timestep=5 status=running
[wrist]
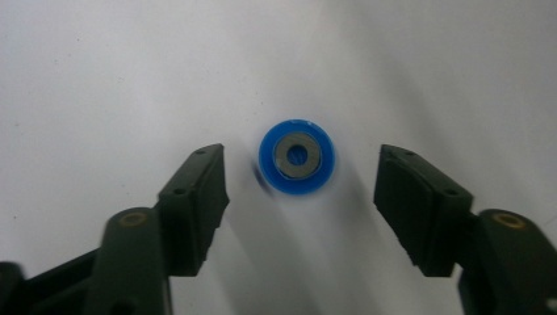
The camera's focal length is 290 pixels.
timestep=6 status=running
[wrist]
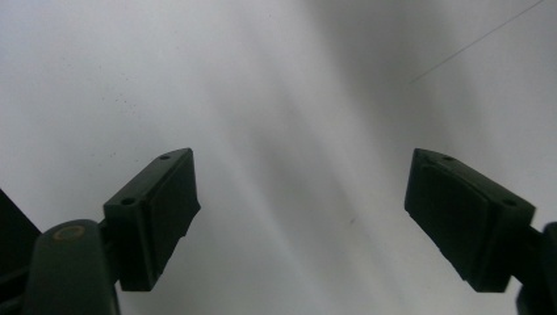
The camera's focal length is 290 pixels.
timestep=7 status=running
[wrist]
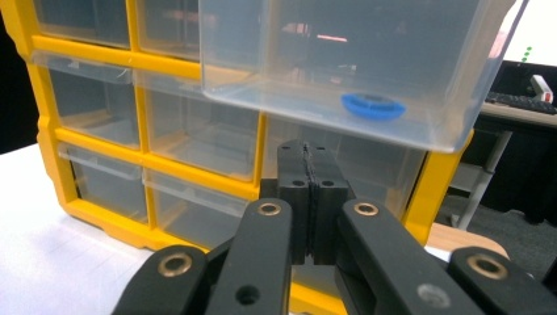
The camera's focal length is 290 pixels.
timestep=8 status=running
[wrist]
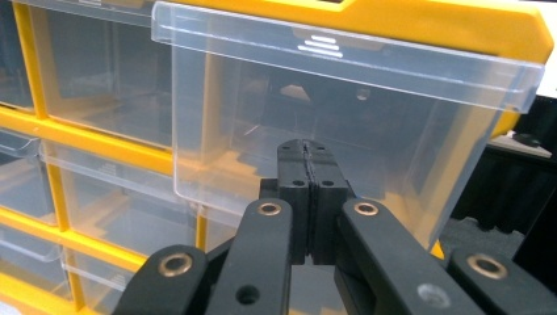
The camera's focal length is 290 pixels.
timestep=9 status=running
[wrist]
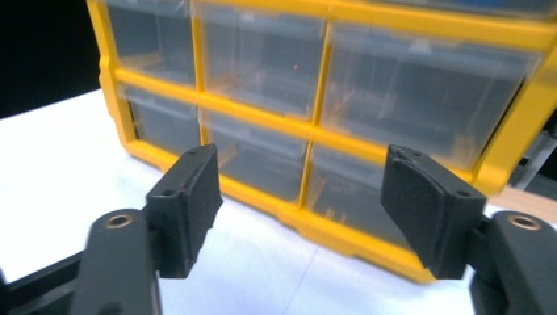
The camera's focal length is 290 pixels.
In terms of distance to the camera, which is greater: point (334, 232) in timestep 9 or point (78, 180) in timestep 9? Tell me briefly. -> Looks like point (78, 180) in timestep 9.
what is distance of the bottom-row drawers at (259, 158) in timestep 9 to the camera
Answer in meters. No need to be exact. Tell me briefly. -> Roughly 0.29 metres.
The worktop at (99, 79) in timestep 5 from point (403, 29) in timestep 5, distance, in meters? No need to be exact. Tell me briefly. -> About 0.13 metres apart.
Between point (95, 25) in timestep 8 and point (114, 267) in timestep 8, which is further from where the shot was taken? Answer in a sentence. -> Point (114, 267) in timestep 8, it's more distant.
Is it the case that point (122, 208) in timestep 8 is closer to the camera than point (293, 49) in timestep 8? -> No
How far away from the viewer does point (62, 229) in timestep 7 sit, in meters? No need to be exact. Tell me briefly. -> 0.34 metres or so.
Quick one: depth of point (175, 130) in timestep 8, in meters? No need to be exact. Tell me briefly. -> Approximately 0.15 metres.
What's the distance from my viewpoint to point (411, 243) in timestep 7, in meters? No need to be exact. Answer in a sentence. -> The camera is 0.06 metres from point (411, 243) in timestep 7.
